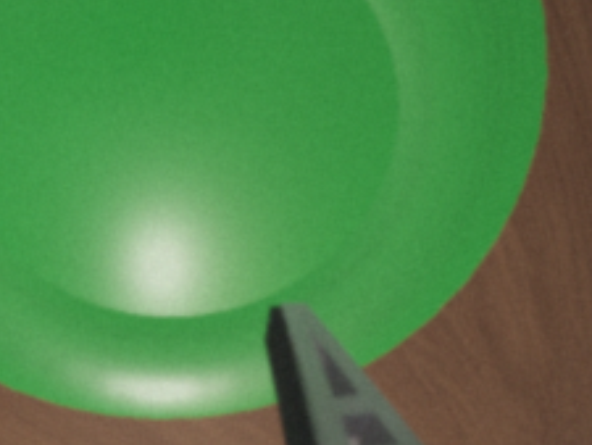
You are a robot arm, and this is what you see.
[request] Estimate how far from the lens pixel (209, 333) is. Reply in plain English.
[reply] Estimated at 6.5 in.
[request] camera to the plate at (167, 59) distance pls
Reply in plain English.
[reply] The plate at (167, 59) sits about 4.4 in away.
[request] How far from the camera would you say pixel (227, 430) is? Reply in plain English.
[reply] Approximately 8.4 in.
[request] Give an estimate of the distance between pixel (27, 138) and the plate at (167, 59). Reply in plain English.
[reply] Around 1.7 in, point to point.
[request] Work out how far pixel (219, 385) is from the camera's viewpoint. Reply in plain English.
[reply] 6.8 in or so.
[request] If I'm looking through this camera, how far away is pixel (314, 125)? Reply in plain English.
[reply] 5.2 in, roughly.
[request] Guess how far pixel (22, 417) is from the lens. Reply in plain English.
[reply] Estimated at 7.1 in.
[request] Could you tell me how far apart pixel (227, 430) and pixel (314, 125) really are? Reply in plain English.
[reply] approx 6.0 in
